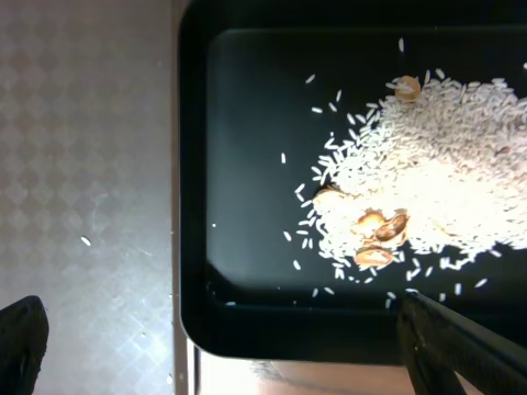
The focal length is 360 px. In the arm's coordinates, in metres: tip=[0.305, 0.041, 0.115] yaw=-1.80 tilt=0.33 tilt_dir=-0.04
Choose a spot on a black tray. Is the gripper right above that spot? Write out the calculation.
Black tray: pixel (256, 43)
Where the gripper would land: (229, 231)
Error right in the picture ≈ 0.015 m
Error up in the picture ≈ 0.109 m
Picture right, in the arm's axes = (cos(yaw), sin(yaw)) = (cos(-1.80), sin(-1.80)) = (-0.227, -0.974)
Picture up, in the arm's axes = (-sin(yaw), cos(yaw)) = (0.974, -0.227)
Move = error right × picture right + error up × picture up = 0.015 × (-0.227, -0.974) + 0.109 × (0.974, -0.227) = (0.103, -0.039) m
Goal = tip + move = (0.305, 0.041) + (0.103, -0.039) = (0.408, 0.002) m
Distance to move = √(0.103² + (-0.039)²) = 0.110 m
Lined up (within 0.02 m)? 0.110 ≥ 0.02, so no
